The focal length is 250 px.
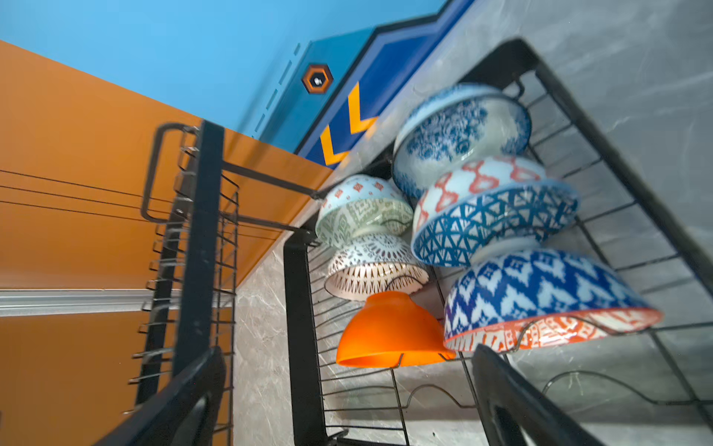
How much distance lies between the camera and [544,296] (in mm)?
123

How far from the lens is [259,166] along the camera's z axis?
0.47 meters

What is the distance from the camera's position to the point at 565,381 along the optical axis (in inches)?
7.78

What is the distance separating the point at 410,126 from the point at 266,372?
58.9 centimetres

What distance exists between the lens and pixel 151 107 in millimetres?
343

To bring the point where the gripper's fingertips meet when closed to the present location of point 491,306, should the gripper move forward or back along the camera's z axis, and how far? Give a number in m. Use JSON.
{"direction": "forward", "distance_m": 0.041}

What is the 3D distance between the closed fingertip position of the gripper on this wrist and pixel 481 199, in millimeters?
120

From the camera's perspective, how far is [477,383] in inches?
3.67

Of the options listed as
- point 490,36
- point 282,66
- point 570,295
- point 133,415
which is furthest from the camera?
point 282,66

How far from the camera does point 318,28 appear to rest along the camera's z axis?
0.32 meters

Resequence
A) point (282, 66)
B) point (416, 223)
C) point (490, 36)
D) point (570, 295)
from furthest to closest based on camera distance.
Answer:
1. point (282, 66)
2. point (490, 36)
3. point (416, 223)
4. point (570, 295)

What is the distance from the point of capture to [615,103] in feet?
0.67

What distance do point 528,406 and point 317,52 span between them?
387mm

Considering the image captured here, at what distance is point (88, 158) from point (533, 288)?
0.56 metres

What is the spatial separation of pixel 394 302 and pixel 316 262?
27.5cm

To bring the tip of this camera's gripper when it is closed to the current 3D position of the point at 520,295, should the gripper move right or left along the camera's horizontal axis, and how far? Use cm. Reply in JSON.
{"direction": "right", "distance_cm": 9.0}

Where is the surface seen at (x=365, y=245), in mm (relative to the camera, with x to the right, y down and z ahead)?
(17, 26, 245)

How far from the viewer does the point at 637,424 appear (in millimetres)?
169

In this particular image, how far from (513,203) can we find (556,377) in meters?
0.15

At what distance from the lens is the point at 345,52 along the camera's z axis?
34.9 centimetres

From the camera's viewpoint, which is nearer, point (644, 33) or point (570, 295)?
point (570, 295)

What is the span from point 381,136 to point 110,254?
2.102ft

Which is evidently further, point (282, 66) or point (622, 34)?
point (282, 66)

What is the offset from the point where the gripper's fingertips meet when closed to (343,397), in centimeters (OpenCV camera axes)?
(-0.5, 20.3, 28.0)

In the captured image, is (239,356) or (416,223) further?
(239,356)

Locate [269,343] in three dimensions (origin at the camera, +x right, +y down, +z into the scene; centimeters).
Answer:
(-18.2, 27.5, 57.9)

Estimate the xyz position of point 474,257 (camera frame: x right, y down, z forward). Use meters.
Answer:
(0.088, 0.026, 0.174)
